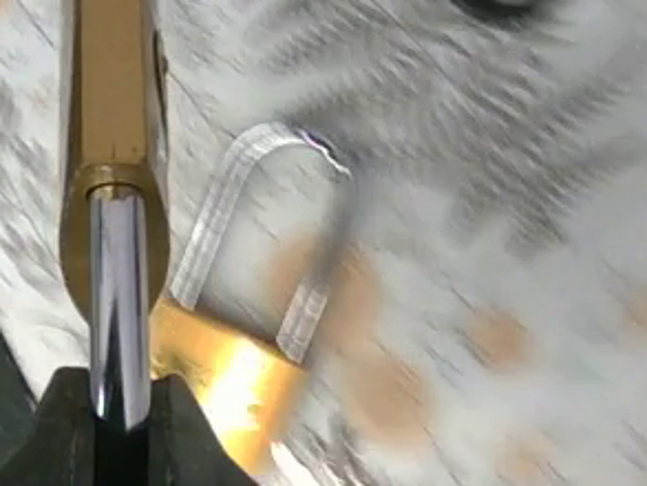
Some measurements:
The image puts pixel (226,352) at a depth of 31.0 centimeters.
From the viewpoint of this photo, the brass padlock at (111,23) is 13.0 centimeters away.
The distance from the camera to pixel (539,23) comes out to 30.1 centimeters.
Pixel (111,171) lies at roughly 12.1 centimeters from the camera.
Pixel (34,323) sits 34.3 centimeters from the camera.
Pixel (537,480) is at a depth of 30.4 centimeters.
